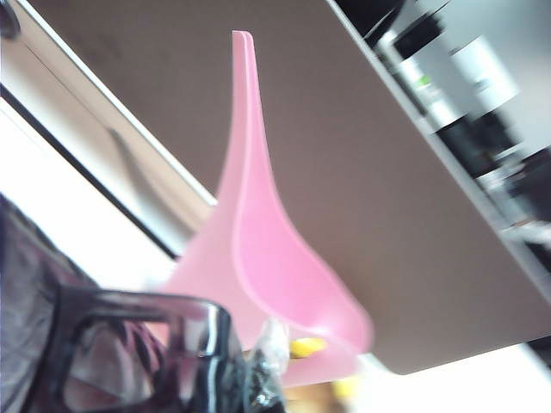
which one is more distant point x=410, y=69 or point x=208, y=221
point x=410, y=69
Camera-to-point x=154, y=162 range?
approximately 607 millimetres
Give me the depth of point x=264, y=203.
approximately 400 millimetres
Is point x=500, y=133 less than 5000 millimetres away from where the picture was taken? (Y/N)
Y
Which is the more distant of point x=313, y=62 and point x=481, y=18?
point x=481, y=18
